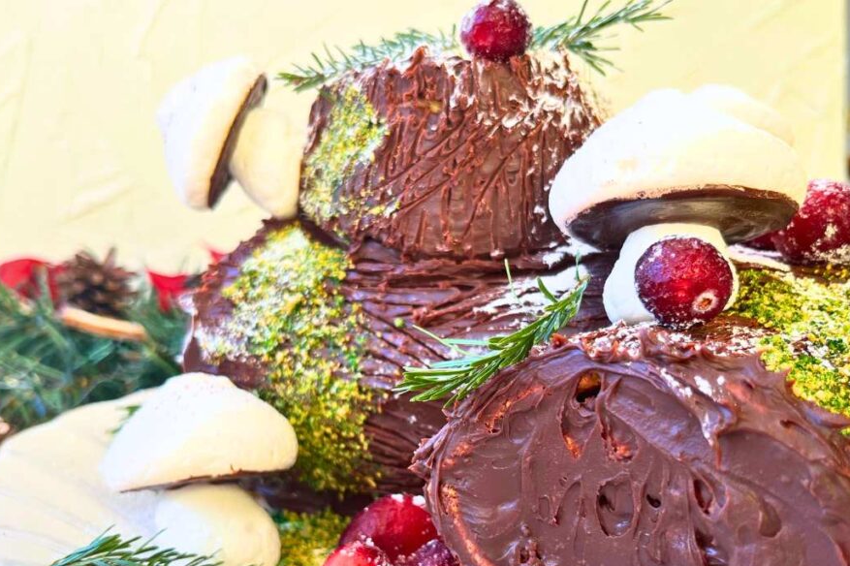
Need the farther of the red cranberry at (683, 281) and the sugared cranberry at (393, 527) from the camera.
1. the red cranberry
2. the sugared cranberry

2

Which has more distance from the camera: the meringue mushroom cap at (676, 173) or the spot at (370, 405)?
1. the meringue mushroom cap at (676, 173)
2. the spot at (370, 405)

2

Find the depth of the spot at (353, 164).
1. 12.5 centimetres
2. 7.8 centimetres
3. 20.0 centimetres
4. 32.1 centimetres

4

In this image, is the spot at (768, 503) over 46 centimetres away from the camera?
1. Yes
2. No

2

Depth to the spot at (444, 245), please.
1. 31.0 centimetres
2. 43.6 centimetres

1

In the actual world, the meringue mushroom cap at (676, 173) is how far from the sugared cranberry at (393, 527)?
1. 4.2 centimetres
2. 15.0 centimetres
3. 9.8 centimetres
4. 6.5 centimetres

3

